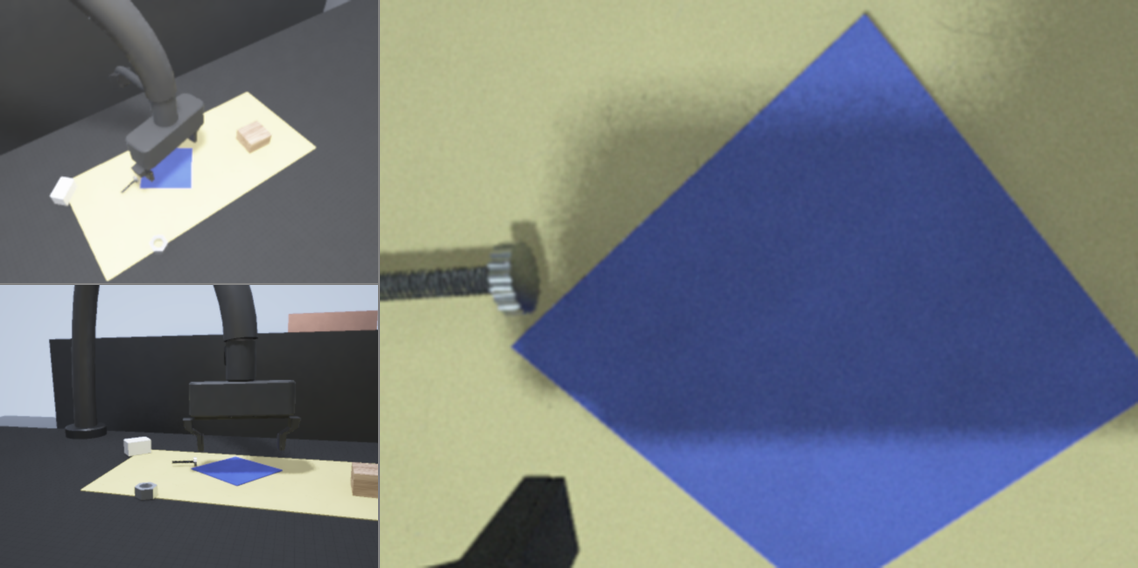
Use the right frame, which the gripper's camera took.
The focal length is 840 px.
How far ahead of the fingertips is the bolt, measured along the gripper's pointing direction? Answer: 0.8 inches.
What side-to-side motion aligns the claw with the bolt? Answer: Left by 2.7 inches.
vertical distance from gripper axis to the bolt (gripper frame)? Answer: Up by 1.5 inches.
